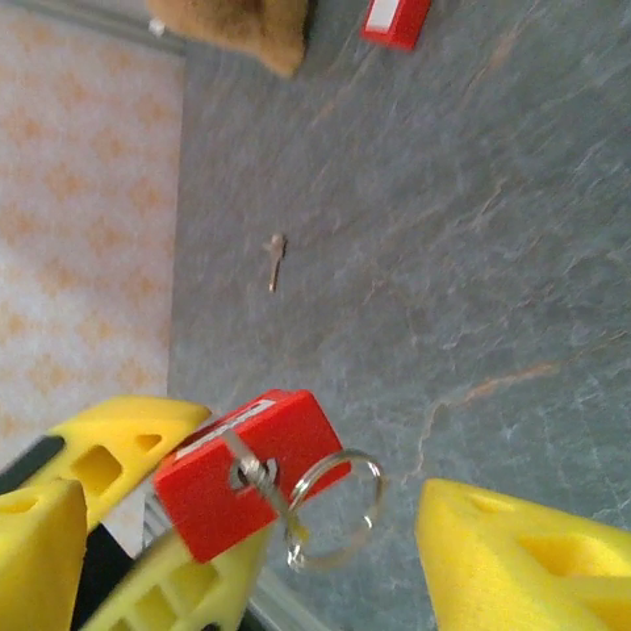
- Someone facing the camera is told to glance toward the red padlock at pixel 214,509. With 12 o'clock straight ahead, should they glance nearer 9 o'clock or 3 o'clock?
- 3 o'clock
- If the red padlock were perfectly sharp in this shot, would any blur on the small key at pixel 276,249 come from it being in front of the focus or behind the focus?
- Behind the focus
- Would a student be correct in claiming the camera is closer to the teddy bear than to the red padlock?
- No
